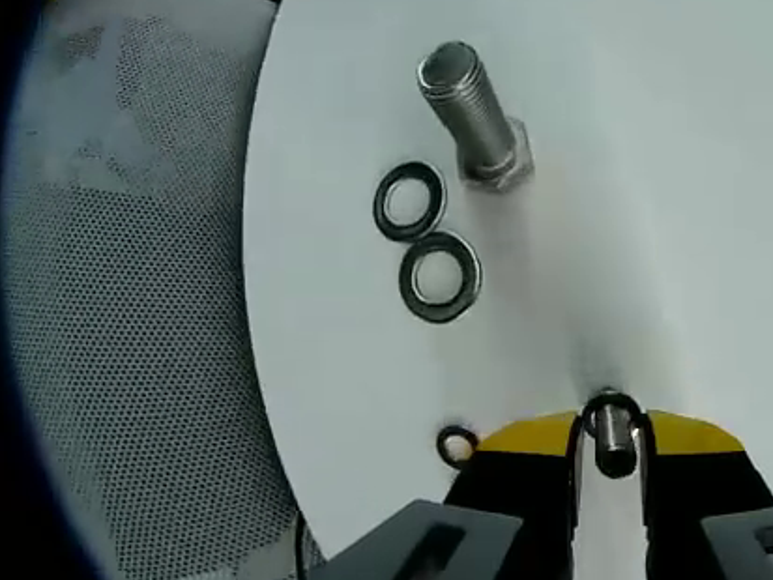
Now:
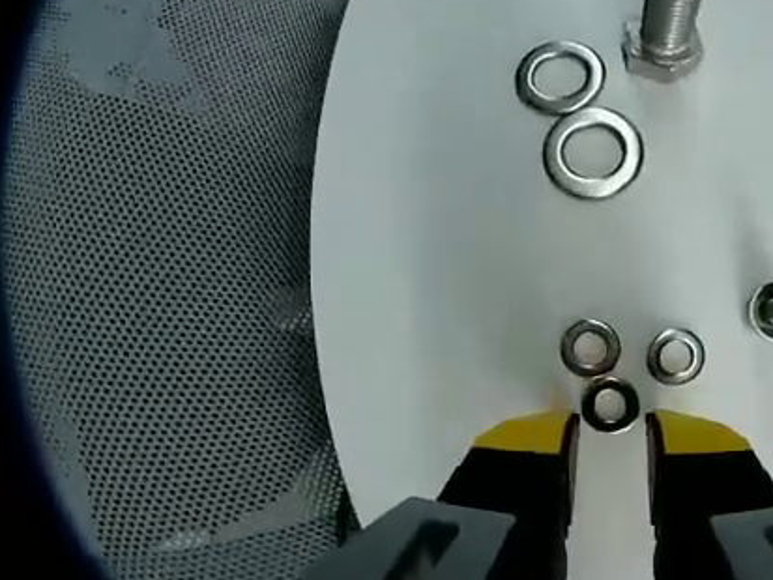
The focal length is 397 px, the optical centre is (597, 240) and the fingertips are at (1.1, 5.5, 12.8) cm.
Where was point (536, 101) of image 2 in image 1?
[390, 230]
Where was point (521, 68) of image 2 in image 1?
[377, 197]
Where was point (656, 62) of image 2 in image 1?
[483, 179]
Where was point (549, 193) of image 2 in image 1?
[408, 317]
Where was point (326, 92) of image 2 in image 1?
[243, 206]
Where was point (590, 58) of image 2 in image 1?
[434, 178]
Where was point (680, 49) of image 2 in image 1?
[502, 164]
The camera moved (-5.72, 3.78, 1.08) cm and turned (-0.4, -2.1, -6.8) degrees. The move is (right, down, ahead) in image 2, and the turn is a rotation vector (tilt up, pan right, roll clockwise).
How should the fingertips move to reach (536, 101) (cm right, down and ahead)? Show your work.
Match in image 1: (390, 230)
Lens distortion: too large to triangulate
Depth ≈ 14.4 cm
Right of the camera ≈ -2.4 cm
Down from the camera ≈ -5.3 cm
From the fingertips = (right, down, depth) - fingertips = (-2.4, -5.3, 14.4) - (1.1, 5.5, 12.8) = (-3.5, -10.8, 1.6) cm
Between the fingers? no
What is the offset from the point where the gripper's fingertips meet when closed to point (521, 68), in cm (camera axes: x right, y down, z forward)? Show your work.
Match in image 1: (377, 197)
Lens distortion: too large to triangulate
Depth ≈ 14.7 cm
Right of the camera ≈ -3.1 cm
Down from the camera ≈ -6.9 cm
From the fingertips = (right, down, depth) - fingertips = (-3.1, -6.9, 14.7) - (1.1, 5.5, 12.8) = (-4.2, -12.4, 1.9) cm
Between the fingers? no
